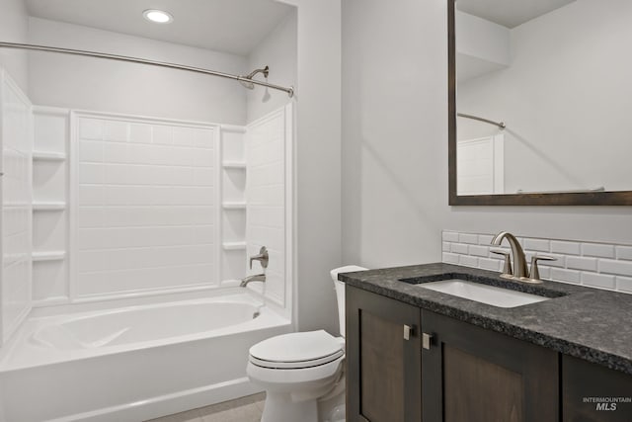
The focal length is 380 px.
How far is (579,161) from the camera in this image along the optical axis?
4.24 ft

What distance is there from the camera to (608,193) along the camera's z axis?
1.22 m

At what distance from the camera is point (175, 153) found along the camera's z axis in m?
3.06

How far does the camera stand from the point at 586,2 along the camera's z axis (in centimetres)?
130

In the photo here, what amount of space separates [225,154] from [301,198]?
1084 mm

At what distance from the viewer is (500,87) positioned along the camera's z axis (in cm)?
156

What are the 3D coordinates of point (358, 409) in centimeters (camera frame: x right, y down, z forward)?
(16, 74, 142)

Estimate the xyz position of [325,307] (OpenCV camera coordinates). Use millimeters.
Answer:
(64, 660, 2592)

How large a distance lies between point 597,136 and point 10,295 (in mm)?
2760

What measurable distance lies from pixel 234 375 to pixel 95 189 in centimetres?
168

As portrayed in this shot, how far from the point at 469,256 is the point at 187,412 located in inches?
69.7

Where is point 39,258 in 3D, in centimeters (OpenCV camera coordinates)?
(-187, 32, 257)

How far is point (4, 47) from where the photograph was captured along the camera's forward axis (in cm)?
190

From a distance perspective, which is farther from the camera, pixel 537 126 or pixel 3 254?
pixel 3 254

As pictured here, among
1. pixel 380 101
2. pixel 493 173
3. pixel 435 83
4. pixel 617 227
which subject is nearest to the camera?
pixel 617 227

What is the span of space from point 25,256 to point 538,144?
2861 mm

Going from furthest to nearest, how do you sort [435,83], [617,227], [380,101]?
[380,101] > [435,83] > [617,227]

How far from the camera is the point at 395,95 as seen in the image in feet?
7.04

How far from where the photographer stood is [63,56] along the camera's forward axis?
2.69m

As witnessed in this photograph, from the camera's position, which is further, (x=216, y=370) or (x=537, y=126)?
(x=216, y=370)

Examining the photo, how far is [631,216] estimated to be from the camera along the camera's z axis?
118 centimetres

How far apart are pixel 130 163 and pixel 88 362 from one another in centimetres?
150

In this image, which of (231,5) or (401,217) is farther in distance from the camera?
(231,5)
